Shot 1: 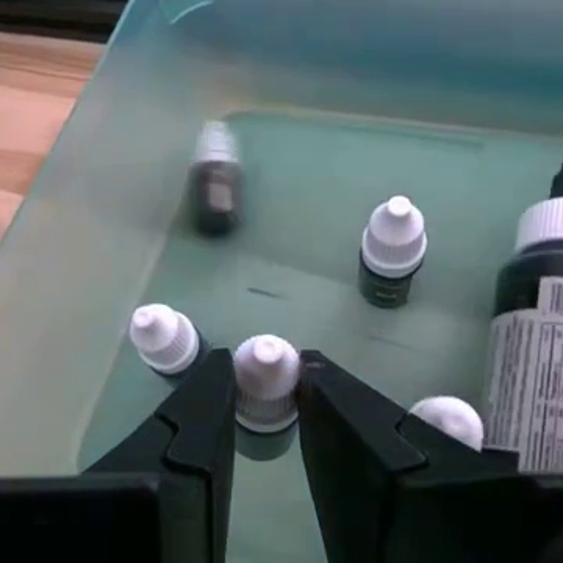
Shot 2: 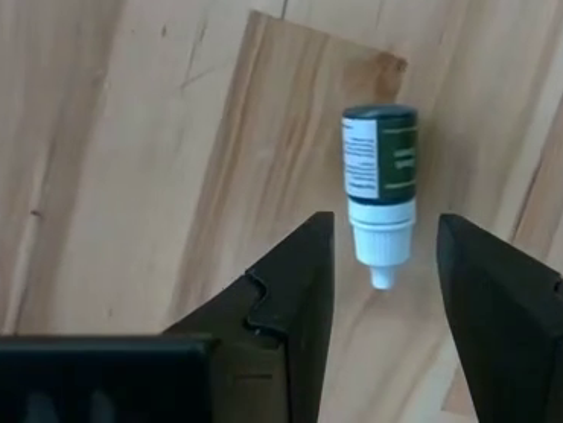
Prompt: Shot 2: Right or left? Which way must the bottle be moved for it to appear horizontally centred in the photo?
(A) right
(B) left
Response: (B) left

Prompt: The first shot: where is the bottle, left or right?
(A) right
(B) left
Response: (A) right

